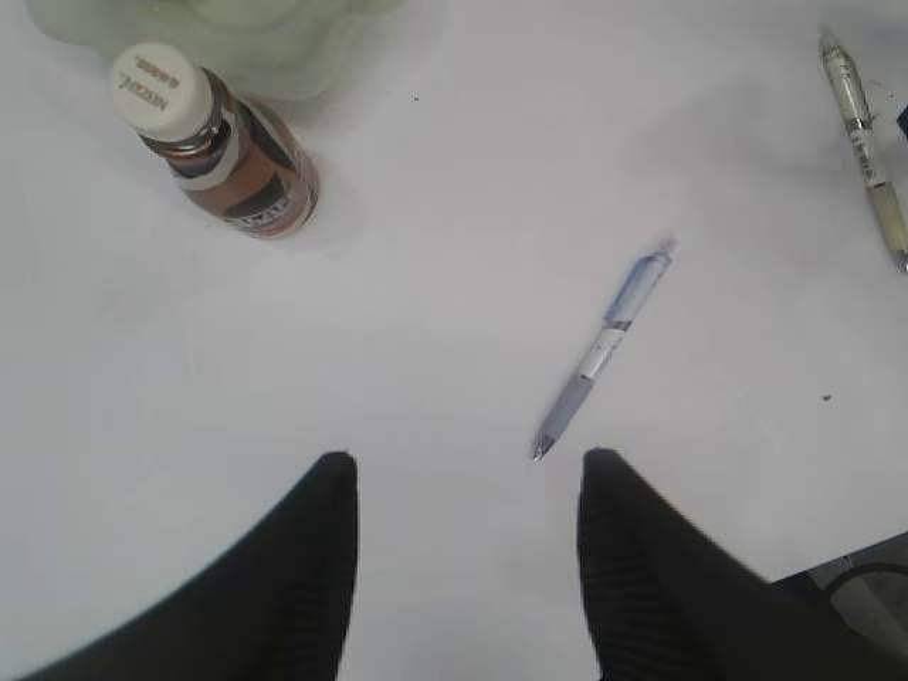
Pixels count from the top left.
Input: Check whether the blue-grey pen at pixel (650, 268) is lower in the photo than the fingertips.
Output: no
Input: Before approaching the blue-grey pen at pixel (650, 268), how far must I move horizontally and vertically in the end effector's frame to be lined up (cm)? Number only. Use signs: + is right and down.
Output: (+10.7, +4.4)
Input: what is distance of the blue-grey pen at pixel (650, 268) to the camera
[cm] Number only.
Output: 39.9
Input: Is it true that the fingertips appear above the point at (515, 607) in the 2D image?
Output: yes
